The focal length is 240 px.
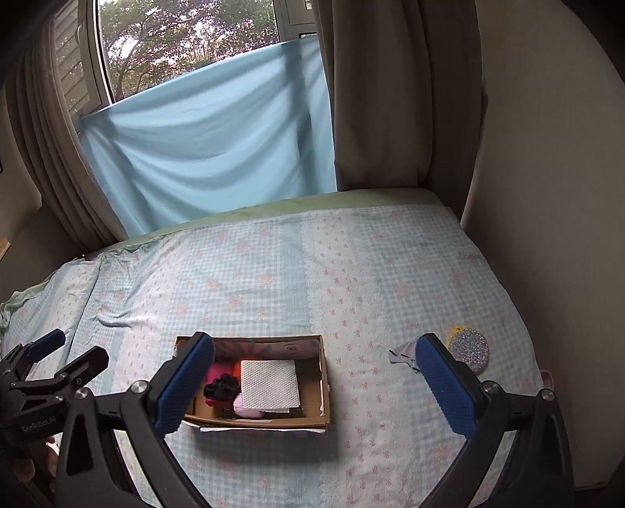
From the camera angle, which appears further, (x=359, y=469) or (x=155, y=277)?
(x=155, y=277)

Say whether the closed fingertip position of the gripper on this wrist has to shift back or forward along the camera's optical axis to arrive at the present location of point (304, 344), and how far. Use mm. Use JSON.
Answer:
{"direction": "forward", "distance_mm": 312}

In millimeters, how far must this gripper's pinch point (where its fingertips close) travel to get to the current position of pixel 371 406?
380

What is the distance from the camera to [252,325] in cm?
56.4

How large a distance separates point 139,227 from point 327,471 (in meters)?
1.502

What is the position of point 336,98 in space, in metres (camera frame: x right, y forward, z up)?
(0.073, 0.647, 0.560)

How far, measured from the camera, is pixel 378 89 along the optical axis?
1.950ft

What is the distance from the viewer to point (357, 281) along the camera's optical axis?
2.007ft

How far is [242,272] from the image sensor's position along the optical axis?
26.74 inches

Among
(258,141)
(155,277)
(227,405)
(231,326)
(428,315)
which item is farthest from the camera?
(258,141)

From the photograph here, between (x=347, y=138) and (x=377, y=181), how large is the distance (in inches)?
8.67

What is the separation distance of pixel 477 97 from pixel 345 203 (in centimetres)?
66.4

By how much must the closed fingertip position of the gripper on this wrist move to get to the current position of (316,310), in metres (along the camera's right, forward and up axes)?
(0.006, 0.443, -0.066)

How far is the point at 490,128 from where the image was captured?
56.5 cm

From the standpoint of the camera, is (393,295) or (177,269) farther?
(177,269)

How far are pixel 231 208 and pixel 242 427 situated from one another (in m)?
1.049

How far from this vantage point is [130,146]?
31.20 inches

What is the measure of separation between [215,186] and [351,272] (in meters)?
0.819

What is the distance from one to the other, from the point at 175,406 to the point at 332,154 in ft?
3.570

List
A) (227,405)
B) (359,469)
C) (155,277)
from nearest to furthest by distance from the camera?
(359,469) < (227,405) < (155,277)

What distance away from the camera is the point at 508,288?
0.655 metres

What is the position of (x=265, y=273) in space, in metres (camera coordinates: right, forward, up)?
(-0.136, 0.668, -0.017)

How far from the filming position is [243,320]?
57.4 cm

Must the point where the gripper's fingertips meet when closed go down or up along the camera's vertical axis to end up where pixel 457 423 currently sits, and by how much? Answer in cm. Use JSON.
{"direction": "down", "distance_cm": 2.0}

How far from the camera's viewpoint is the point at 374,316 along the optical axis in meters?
0.540

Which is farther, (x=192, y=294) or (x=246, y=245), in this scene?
(x=246, y=245)

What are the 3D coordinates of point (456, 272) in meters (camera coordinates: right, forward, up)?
(0.391, 0.578, -0.014)
